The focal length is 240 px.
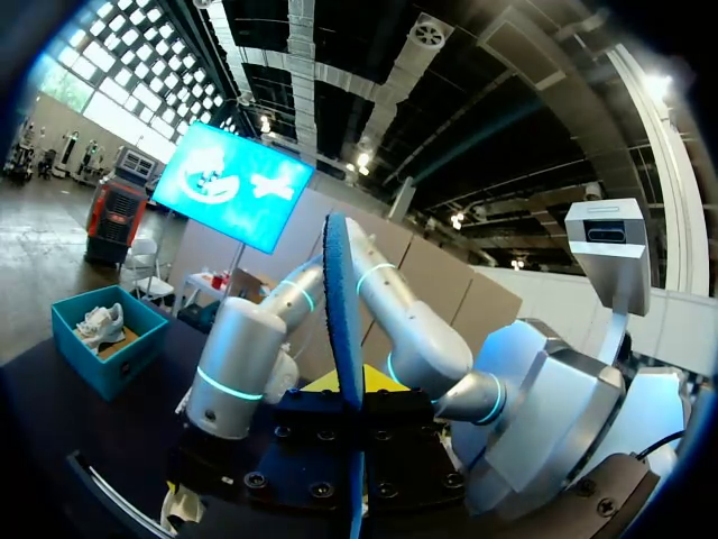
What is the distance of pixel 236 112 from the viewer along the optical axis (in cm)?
660.1

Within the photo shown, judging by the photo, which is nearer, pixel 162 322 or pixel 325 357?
pixel 162 322

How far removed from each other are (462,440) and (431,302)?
1.897 meters

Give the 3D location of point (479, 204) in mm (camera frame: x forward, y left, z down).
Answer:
(6963, -4097, -2343)

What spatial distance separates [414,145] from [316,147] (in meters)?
3.681

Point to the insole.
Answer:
(341, 326)

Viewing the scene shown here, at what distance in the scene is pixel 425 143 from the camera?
18.747 ft

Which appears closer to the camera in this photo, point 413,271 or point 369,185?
point 413,271

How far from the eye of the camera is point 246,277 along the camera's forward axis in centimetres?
167.9

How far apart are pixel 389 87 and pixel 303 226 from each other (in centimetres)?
426.9

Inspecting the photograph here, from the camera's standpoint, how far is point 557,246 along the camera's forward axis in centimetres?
542.6

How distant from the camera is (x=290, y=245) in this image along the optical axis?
2208 mm

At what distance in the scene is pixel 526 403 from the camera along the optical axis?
0.311 metres

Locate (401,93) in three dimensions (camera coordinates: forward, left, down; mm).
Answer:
(4083, -973, -4019)

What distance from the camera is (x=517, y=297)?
2.324 meters

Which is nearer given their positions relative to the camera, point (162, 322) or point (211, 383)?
point (211, 383)

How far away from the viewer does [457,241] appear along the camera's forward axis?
27.831ft

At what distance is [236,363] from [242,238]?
4.443 ft
